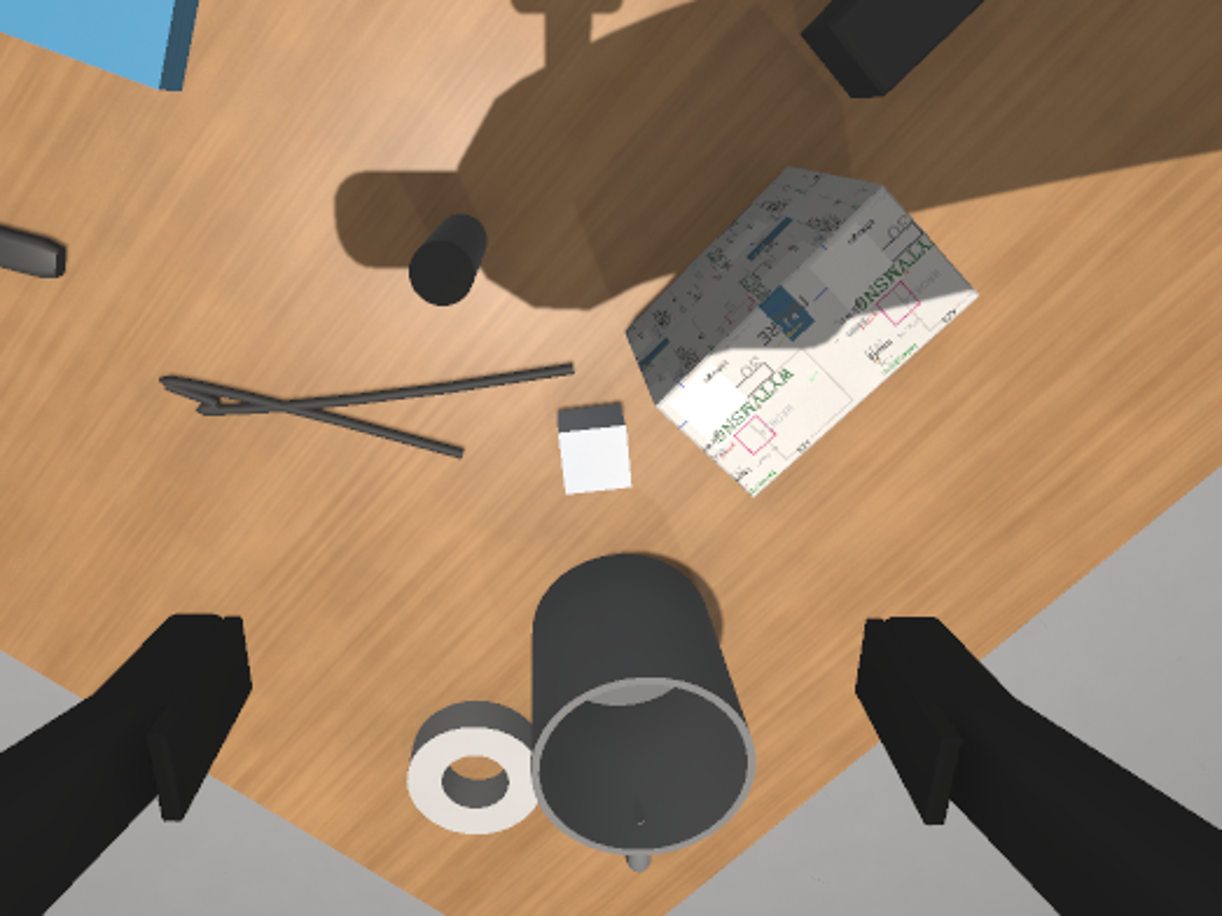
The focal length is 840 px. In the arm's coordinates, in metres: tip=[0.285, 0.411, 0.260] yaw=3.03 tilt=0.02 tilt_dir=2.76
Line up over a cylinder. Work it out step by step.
Cylinder: pixel (449, 260)
Spot straight below the gripper: (542, 299)
Error right in the image ≈ -0.028 m
Error up in the image ≈ 0.027 m
Image right, in the arm's axes = (cos(yaw), sin(yaw)) = (cos(3.03), sin(3.03)) = (-0.994, 0.111)
Image up, in the arm's axes = (-sin(yaw), cos(yaw)) = (-0.111, -0.994)
Move = error right * image right + error up * image up = -0.028 * (-0.994, 0.111) + 0.027 * (-0.111, -0.994) = (0.025, -0.030) m
Goal = tip + move = (0.285, 0.411) + (0.025, -0.030) = (0.310, 0.381) m
Length of the move = sqrt(0.025^2 + (-0.030)^2) = 0.039 m
Lined up to begin with (within 0.02 m)? 0.039 >= 0.02, so no
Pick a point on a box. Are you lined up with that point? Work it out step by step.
Box: pixel (793, 321)
Spot straight below the gripper: (542, 299)
Error right in the image ≈ 0.072 m
Error up in the image ≈ 0.012 m (as if seen from straight overhead; perspective puts the point's pixel below the landing spot)
Image right, in the arm's axes = (cos(yaw), sin(yaw)) = (cos(3.03), sin(3.03)) = (-0.994, 0.111)
Image up, in the arm's axes = (-sin(yaw), cos(yaw)) = (-0.111, -0.994)
Move = error right * image right + error up * image up = 0.072 * (-0.994, 0.111) + 0.012 * (-0.111, -0.994) = (-0.073, -0.004) m
Goal = tip + move = (0.285, 0.411) + (-0.073, -0.004) = (0.212, 0.407) m
Length of the move = sqrt((-0.073)^2 + (-0.004)^2) = 0.073 m
Lined up (within 0.02 m)? 0.073 >= 0.02, so no
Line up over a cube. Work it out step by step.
Cube: pixel (594, 449)
Spot straight below the gripper: (542, 299)
Error right in the image ≈ 0.020 m
Error up in the image ≈ -0.054 m
Image right, in the arm's axes = (cos(yaw), sin(yaw)) = (cos(3.03), sin(3.03)) = (-0.994, 0.111)
Image up, in the arm's axes = (-sin(yaw), cos(yaw)) = (-0.111, -0.994)
Move = error right * image right + error up * image up = 0.020 * (-0.994, 0.111) + (-0.054) * (-0.111, -0.994) = (-0.014, 0.056) m
Goal = tip + move = (0.285, 0.411) + (-0.014, 0.056) = (0.271, 0.467) m
Length of the move = sqrt((-0.014)^2 + 0.056^2) = 0.058 m
Lined up to begin with (within 0.02 m)? 0.058 >= 0.02, so no
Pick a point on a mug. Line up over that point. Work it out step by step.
Mug: pixel (636, 737)
Spot straight below the gripper: (542, 299)
Error right in the image ≈ 0.042 m
Error up in the image ≈ -0.195 m
Image right, in the arm's axes = (cos(yaw), sin(yaw)) = (cos(3.03), sin(3.03)) = (-0.994, 0.111)
Image up, in the arm's axes = (-sin(yaw), cos(yaw)) = (-0.111, -0.994)
Move = error right * image right + error up * image up = 0.042 * (-0.994, 0.111) + (-0.195) * (-0.111, -0.994) = (-0.020, 0.198) m
Goal = tip + move = (0.285, 0.411) + (-0.020, 0.198) = (0.265, 0.609) m
Length of the move = sqrt((-0.020)^2 + 0.198^2) = 0.199 m
Lined up to begin with (within 0.02 m)? 0.199 >= 0.02, so no
